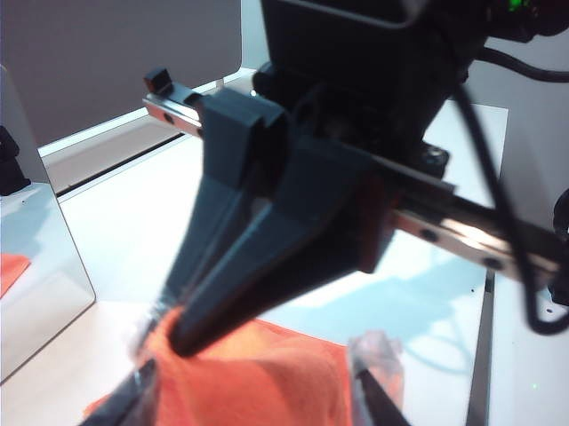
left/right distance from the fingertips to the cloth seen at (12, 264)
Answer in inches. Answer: 8.4 in left.
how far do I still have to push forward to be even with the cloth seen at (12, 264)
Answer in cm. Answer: 19.4 cm.
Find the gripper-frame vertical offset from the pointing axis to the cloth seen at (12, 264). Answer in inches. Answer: 4.3 in down.
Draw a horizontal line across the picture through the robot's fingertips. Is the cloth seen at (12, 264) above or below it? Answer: Above.
